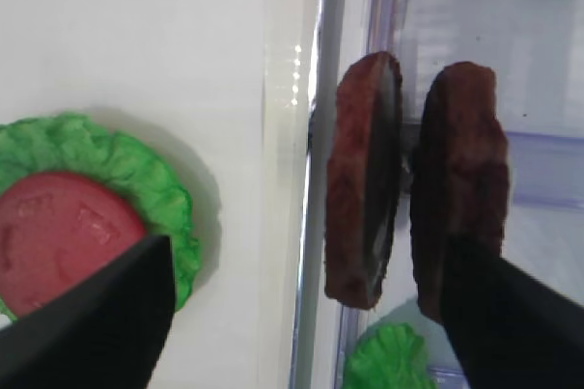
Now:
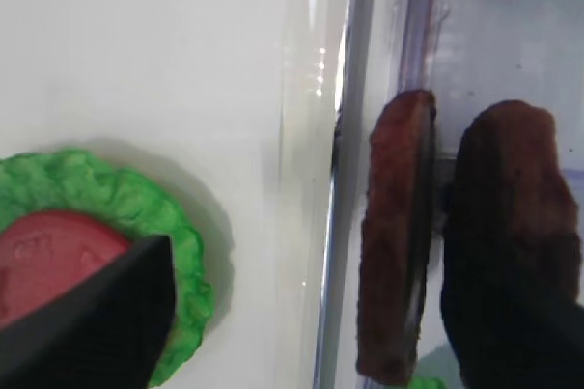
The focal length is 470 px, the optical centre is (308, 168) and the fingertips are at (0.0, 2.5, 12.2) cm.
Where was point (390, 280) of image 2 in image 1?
[350, 209]
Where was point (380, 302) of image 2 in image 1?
[342, 229]
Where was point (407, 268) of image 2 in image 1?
[365, 198]
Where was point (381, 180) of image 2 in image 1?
[344, 124]
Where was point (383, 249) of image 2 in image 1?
[344, 183]
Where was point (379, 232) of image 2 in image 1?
[341, 168]
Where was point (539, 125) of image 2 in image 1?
[481, 79]
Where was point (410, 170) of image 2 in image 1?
[368, 115]
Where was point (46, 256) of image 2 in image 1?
[48, 213]
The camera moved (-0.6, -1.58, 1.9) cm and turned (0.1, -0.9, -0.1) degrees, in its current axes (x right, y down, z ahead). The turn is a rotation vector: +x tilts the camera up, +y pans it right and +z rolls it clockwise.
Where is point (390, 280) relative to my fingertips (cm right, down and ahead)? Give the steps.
In image 1: (350, 209)
Lens distortion: small
With the camera's turn undone = (350, 209) rotated by (-0.1, 0.9, 0.1) degrees = (357, 210)
Disparity in y = 210 - 280 = -70 px
Pixels from centre = 210 - 168 = 42 px
Depth = (focal length × move down - pixels from centre × move ahead) / disparity = (470 × (-1.58) - 42 × 1.9) / (-70) = (-742.6 - 79.8) / (-70) = -822.4 / (-70) = 11.7 cm
Right of the camera = (x - centre x) × depth / focal length = (390 - 308) × 11.7 / 470 = 2.0 cm
Down from the camera = (y - centre y) × depth / focal length = (280 - 168) × 11.7 / 470 = 2.8 cm
Offset = (right, down, depth) - fingertips = (2.0, 2.8, 11.7) - (0.0, 2.5, 12.2) = (2.0, 0.3, -0.5) cm
Between the fingers? maybe
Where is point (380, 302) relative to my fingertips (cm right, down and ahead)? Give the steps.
In image 1: (342, 229)
Lens distortion: small
With the camera's turn undone = (342, 229) rotated by (-0.1, 0.9, 0.1) degrees = (349, 230)
Disparity in y = 230 - 302 = -72 px
Pixels from centre = 230 - 168 = 62 px
Depth = (focal length × move down - pixels from centre × move ahead) / disparity = (470 × (-1.58) - 62 × 1.9) / (-72) = (-742.6 - 117.8) / (-72) = -860.4 / (-72) = 11.9 cm
Right of the camera = (x - centre x) × depth / focal length = (380 - 308) × 11.9 / 470 = 1.8 cm
Down from the camera = (y - centre y) × depth / focal length = (302 - 168) × 11.9 / 470 = 3.4 cm
Offset = (right, down, depth) - fingertips = (1.8, 3.4, 11.9) - (0.0, 2.5, 12.2) = (1.8, 0.9, -0.3) cm
Between the fingers? yes
